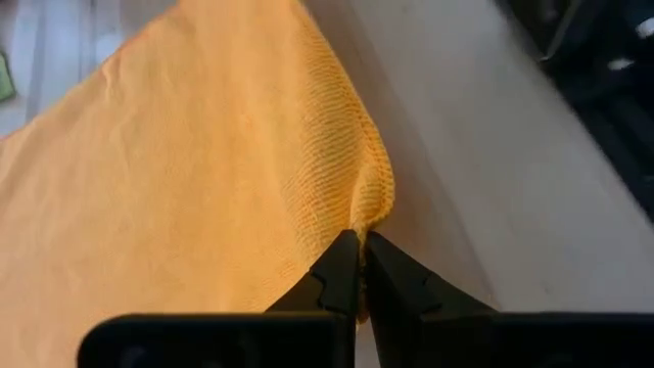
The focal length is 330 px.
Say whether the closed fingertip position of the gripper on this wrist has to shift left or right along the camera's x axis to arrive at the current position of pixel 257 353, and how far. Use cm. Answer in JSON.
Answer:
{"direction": "left", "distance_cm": 1.8}

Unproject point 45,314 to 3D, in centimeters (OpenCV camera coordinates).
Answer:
(-20.0, 8.9, 23.0)

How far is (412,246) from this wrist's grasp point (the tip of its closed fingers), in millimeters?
60

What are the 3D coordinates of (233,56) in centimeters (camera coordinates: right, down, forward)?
(-6.9, -9.4, 23.6)

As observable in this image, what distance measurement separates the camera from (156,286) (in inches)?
8.10

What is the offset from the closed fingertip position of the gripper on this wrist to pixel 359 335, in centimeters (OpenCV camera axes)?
(0.4, 5.2, 4.8)

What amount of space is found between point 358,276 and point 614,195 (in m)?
0.127

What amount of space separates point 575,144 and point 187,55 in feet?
0.862

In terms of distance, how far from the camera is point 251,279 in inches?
7.17

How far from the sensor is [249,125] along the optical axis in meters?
0.213

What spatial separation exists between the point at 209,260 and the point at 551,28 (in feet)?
0.689

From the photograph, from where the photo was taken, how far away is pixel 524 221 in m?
0.146

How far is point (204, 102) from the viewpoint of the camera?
0.237 metres

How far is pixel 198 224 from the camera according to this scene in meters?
0.209

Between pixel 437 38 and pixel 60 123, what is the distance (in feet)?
1.046

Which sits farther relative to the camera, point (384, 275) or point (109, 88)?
point (109, 88)

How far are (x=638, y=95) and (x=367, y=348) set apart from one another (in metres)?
0.161

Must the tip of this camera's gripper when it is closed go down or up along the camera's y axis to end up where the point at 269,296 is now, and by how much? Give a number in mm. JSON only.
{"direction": "down", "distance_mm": 39}

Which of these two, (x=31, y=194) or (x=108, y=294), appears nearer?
(x=108, y=294)

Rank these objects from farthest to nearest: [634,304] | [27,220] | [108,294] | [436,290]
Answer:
[27,220] → [108,294] → [634,304] → [436,290]

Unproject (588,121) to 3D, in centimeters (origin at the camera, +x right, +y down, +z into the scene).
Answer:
(11.5, -3.0, 14.6)

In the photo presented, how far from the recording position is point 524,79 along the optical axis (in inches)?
6.39

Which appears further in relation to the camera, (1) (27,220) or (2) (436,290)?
(1) (27,220)

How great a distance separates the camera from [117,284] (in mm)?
217

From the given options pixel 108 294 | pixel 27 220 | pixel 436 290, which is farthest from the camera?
pixel 27 220

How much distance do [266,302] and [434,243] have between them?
9.2cm

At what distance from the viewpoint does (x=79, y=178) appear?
0.862 ft
